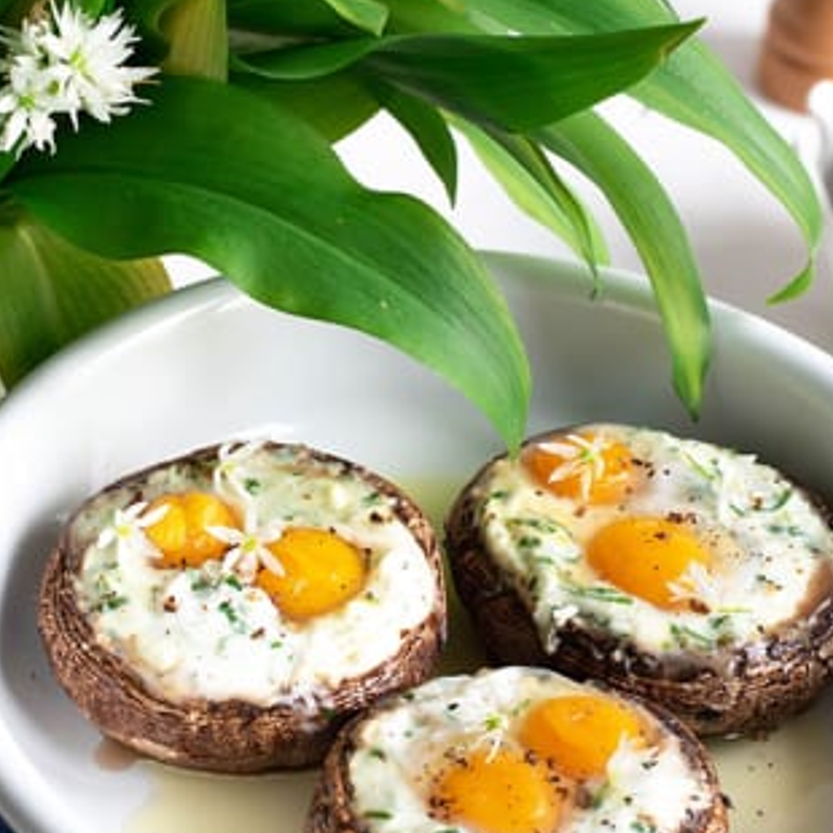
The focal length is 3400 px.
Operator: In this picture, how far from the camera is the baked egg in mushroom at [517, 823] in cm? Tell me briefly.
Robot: Looks like 66.1 centimeters.
